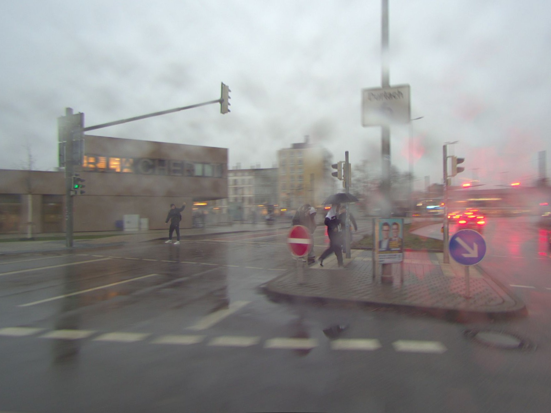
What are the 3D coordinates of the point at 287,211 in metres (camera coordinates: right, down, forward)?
(0.24, 0.10, 6.61)

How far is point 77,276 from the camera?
27.2 meters

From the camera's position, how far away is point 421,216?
229 inches

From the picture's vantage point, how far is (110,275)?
93.1 feet

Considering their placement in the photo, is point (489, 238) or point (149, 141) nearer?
point (489, 238)

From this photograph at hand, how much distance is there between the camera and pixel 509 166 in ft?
17.3

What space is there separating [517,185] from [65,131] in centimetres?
1759

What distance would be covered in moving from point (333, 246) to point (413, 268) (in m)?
1.47

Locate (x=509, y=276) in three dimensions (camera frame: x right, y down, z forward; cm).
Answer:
(368, 105, 517)

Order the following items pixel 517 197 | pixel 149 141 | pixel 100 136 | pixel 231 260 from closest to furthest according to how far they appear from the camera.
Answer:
pixel 517 197 → pixel 231 260 → pixel 100 136 → pixel 149 141

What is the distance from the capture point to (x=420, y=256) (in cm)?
579

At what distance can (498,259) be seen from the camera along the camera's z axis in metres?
5.28

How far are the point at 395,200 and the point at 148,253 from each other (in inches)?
1069

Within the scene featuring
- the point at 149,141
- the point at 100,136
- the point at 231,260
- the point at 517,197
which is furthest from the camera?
the point at 149,141

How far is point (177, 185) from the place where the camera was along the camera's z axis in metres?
31.2

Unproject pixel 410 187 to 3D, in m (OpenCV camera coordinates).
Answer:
(2.52, -0.34, 6.21)

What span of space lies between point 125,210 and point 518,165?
95.3ft

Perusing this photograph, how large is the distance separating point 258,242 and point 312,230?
109 centimetres

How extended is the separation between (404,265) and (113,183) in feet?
91.6

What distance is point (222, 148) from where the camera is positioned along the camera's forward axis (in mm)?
33435

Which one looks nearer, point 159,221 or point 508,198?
point 508,198

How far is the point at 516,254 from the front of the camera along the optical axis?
5.15 meters

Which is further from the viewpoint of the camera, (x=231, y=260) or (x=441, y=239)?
(x=231, y=260)
